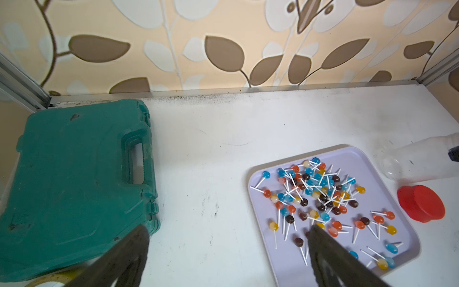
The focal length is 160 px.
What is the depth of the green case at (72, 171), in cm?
25.3
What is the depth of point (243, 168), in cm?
34.6
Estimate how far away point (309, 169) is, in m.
0.355
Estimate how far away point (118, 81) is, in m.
0.384
